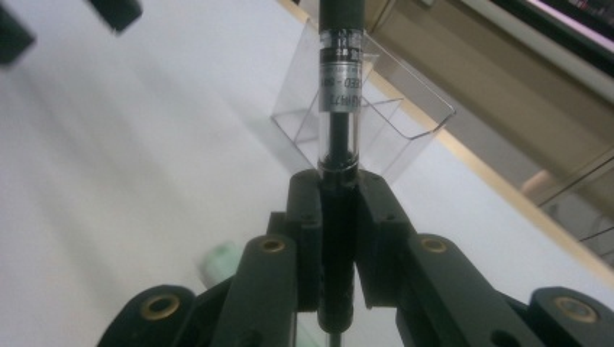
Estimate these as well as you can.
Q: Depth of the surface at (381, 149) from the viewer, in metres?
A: 0.229 m.
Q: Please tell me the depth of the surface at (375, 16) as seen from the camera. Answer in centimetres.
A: 173.2 cm.
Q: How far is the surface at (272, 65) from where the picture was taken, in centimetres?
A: 38.3 cm.
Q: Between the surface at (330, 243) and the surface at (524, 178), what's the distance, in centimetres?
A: 167.4 cm.
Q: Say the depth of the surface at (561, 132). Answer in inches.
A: 50.3 in.
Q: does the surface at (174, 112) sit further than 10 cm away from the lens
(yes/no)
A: Yes.
